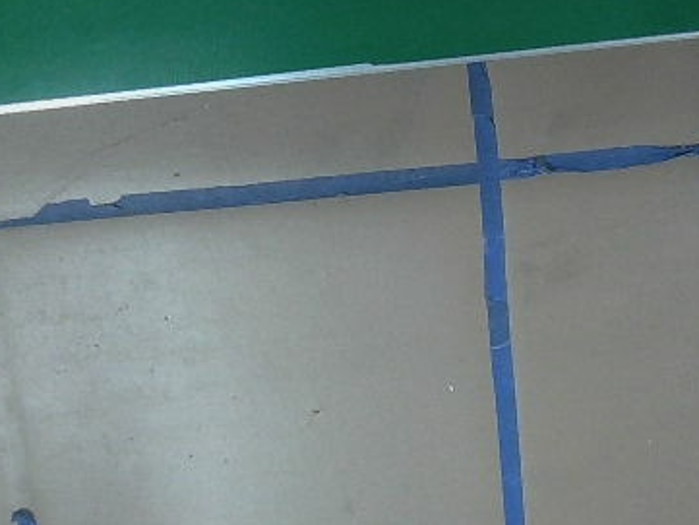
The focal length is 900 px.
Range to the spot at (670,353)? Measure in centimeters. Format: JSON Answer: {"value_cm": 42.5}
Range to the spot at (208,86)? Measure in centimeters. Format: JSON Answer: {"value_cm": 35.3}
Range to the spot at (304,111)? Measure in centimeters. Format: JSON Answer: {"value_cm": 42.2}
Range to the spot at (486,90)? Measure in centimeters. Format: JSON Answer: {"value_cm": 41.3}
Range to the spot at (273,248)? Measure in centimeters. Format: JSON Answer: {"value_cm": 43.4}
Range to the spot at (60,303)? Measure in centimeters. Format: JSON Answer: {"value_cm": 44.7}
